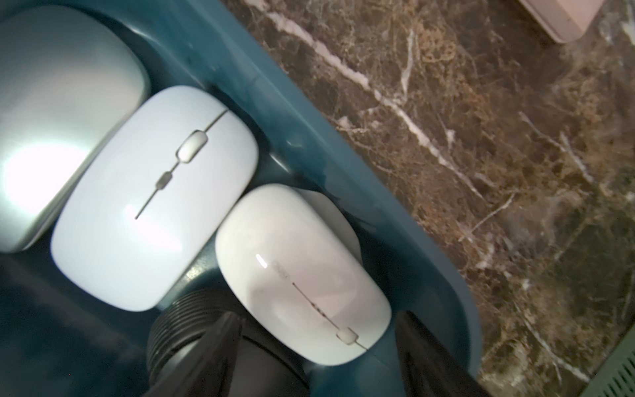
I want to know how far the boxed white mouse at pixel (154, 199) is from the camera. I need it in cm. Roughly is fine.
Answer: about 10 centimetres
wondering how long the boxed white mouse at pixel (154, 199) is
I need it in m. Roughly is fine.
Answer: about 0.11 metres
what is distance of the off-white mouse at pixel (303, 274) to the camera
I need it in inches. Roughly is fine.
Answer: about 4 inches
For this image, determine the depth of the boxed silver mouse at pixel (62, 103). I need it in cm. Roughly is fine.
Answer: about 9 centimetres
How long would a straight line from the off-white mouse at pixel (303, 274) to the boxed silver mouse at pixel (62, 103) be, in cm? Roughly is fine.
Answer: about 12 centimetres
